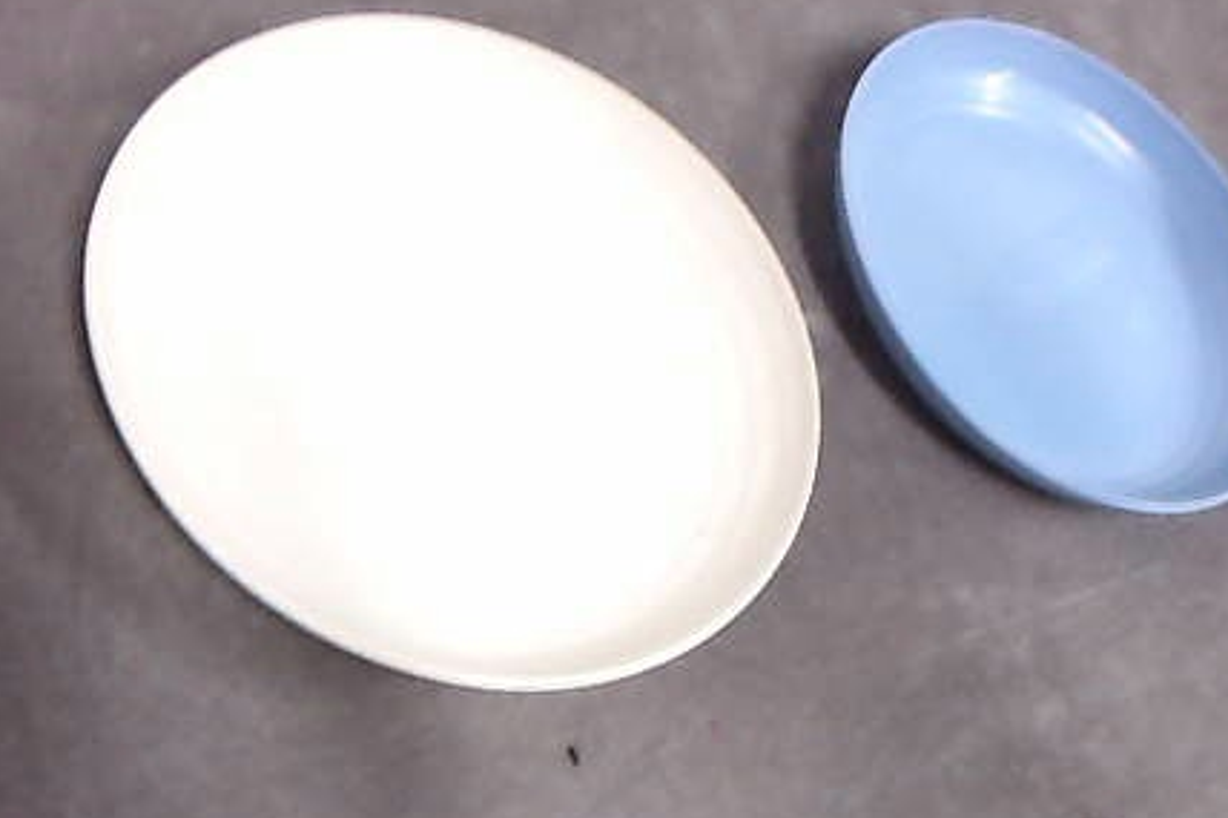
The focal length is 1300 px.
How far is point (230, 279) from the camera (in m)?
0.346
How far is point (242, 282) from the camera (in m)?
0.348
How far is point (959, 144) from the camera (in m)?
0.490
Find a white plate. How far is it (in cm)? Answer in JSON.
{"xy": [451, 345], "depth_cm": 37.0}
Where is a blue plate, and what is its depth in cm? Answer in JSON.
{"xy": [1068, 259], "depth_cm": 49.6}
